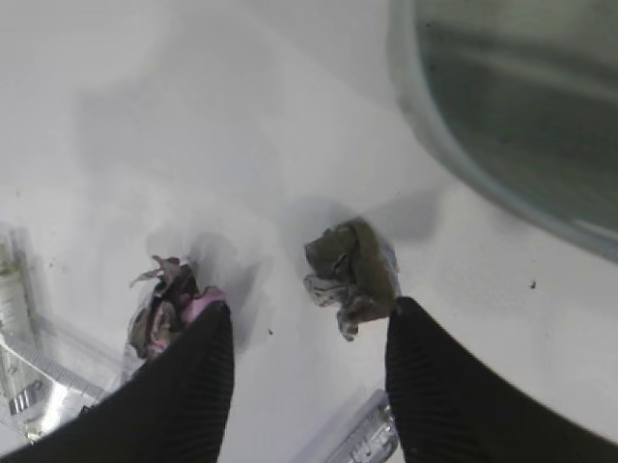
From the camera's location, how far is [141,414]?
0.070 meters

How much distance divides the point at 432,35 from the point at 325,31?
0.034 metres

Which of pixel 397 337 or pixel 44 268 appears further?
pixel 44 268

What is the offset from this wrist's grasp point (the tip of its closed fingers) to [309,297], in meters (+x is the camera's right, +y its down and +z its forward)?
(0.001, 0.005, 0.050)

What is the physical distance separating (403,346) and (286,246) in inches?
2.88

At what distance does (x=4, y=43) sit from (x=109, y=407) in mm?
146

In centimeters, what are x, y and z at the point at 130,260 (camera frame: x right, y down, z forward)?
(-6.5, 1.7, 17.2)

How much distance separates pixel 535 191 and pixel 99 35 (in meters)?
0.155

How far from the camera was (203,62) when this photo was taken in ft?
0.527

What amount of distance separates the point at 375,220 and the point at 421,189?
0.019 meters

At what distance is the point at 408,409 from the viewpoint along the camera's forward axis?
101mm

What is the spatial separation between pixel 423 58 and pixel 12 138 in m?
0.144

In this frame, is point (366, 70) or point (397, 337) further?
point (366, 70)

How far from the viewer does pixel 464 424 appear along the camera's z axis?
0.069 metres

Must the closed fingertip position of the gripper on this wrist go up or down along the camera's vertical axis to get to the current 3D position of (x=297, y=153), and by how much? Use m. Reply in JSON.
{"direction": "up", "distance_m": 0.046}

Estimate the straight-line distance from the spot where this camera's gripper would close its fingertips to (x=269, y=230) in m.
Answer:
0.052

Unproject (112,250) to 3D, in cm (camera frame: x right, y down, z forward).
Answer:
(-7.1, 1.3, 17.1)

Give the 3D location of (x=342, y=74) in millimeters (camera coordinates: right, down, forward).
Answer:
(11, -46, 159)

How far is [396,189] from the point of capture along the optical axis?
164 millimetres

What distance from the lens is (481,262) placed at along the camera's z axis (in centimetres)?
16.6

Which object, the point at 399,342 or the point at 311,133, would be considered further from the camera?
the point at 311,133

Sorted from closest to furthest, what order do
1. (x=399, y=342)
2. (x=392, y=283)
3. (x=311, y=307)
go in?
(x=399, y=342) → (x=392, y=283) → (x=311, y=307)

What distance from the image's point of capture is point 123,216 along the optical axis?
170 millimetres

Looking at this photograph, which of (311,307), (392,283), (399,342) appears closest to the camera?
(399,342)

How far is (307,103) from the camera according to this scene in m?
0.161

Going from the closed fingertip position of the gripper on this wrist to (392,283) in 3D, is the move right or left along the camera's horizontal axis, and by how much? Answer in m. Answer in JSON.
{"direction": "right", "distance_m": 0.027}

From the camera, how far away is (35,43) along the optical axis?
0.532ft
